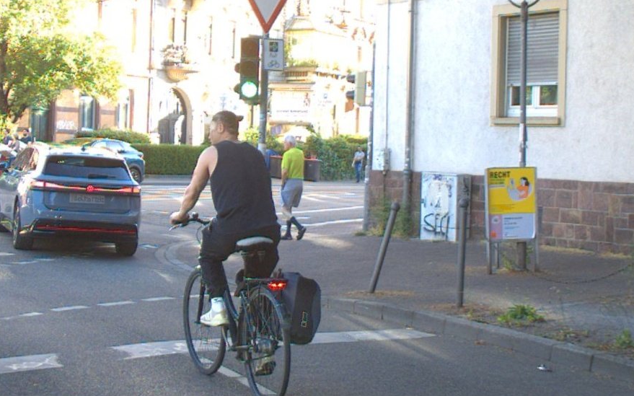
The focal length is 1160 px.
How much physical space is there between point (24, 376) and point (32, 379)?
17 centimetres

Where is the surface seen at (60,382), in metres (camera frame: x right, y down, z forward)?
(-1.66, 1.14, 7.52)

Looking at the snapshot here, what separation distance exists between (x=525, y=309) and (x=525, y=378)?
8.49 ft

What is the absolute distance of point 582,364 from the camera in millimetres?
9340

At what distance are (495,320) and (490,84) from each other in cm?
848

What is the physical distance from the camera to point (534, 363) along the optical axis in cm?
923

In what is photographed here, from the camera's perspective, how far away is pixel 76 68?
41.8 meters

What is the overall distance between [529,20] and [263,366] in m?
8.65

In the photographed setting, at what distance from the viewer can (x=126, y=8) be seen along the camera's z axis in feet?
181

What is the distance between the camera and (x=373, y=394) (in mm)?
7503

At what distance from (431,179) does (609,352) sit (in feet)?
32.6

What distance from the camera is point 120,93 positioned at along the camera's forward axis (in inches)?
1777

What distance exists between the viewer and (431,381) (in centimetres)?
813

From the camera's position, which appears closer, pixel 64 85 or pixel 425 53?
pixel 425 53

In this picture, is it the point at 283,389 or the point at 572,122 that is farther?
the point at 572,122

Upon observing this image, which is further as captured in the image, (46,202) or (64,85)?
(64,85)

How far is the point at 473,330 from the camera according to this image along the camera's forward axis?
10.7m

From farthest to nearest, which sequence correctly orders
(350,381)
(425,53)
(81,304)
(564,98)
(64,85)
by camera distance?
(64,85)
(425,53)
(564,98)
(81,304)
(350,381)

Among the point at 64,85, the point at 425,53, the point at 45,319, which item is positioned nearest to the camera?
the point at 45,319

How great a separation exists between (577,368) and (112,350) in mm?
3561

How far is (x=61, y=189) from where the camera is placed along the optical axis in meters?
16.4

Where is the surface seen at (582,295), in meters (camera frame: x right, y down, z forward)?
(2.73, 0.95, 12.17)

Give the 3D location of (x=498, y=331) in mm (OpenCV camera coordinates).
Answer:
(1595, 1115, 10400)
